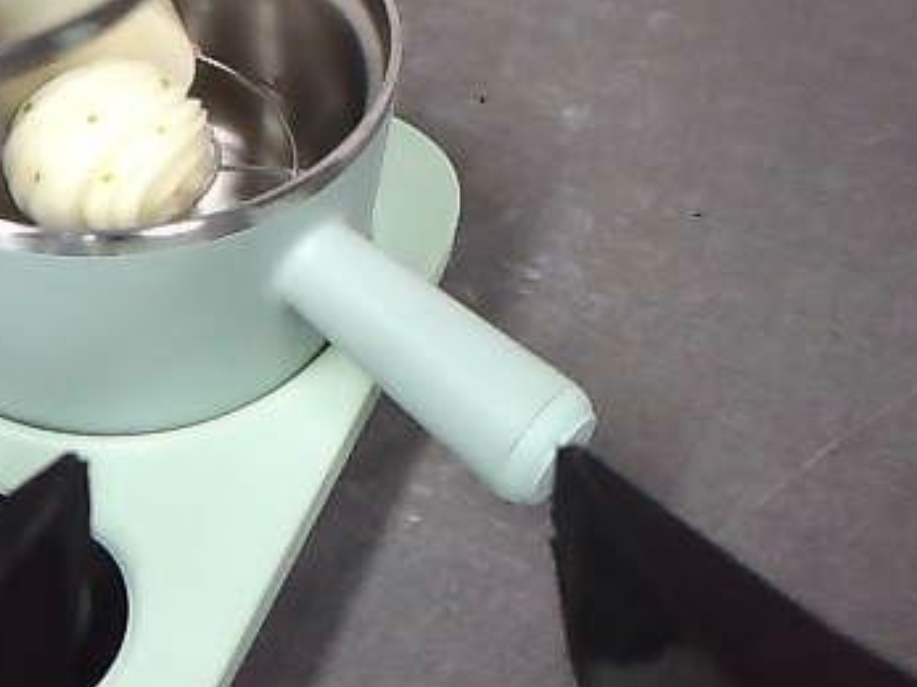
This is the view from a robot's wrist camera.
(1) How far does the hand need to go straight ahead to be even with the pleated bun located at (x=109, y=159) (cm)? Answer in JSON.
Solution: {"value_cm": 19.2}
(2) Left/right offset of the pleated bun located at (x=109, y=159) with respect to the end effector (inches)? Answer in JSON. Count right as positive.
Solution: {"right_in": -2.2}
